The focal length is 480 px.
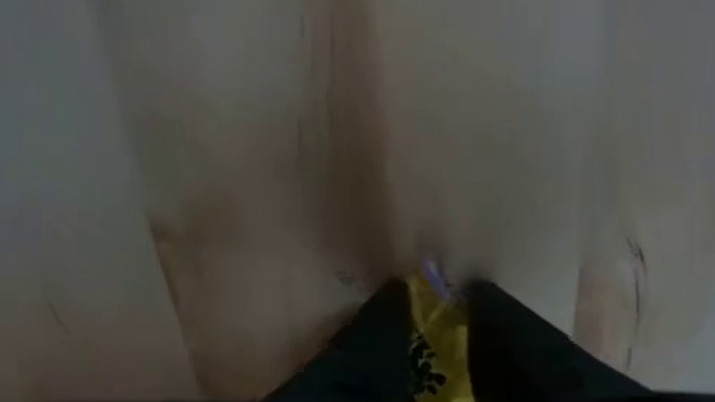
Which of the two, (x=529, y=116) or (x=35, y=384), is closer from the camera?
(x=529, y=116)

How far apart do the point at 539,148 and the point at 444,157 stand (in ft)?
0.060

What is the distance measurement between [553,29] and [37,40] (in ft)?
0.302

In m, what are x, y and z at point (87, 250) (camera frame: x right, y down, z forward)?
(-0.058, 0.011, 0.105)

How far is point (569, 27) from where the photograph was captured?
0.273ft

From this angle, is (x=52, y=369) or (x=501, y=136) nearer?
(x=501, y=136)

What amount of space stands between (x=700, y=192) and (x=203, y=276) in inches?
4.10

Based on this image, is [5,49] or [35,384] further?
[35,384]

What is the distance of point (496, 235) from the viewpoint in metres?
0.098

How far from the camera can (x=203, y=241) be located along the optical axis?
0.103 m

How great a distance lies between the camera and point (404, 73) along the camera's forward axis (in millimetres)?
88

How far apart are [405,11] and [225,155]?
4.3 cm

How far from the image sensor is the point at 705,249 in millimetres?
97

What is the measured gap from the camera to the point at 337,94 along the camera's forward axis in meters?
0.090

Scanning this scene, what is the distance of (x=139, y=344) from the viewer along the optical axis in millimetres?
114

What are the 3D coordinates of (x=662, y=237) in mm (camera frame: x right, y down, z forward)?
(63, 8, 96)

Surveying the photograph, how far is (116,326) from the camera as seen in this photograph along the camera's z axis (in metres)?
0.112
